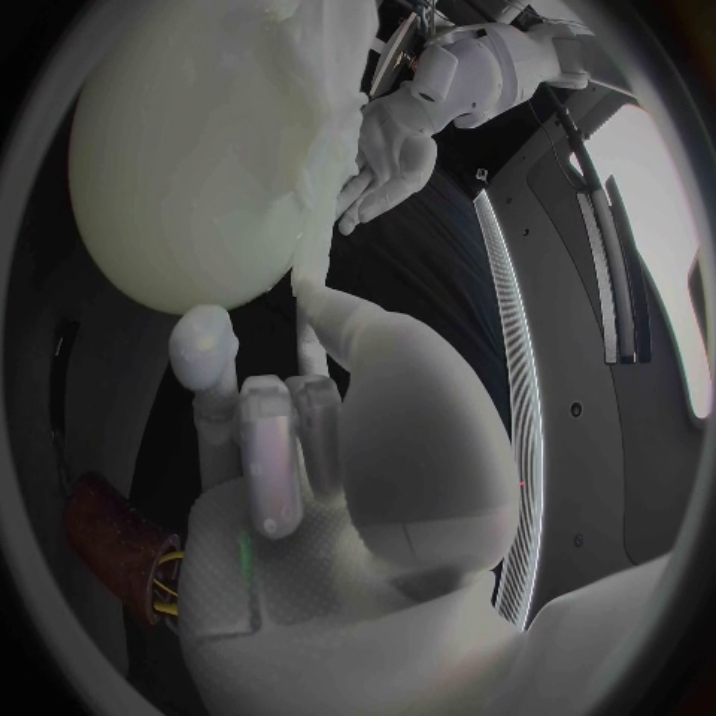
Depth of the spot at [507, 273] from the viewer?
145.9 centimetres
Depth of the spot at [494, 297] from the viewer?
148.1 centimetres
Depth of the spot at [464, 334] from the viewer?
108.2 centimetres
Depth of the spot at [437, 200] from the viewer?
140.6 centimetres
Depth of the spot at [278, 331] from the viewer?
58.8 centimetres
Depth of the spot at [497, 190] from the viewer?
172.0 centimetres
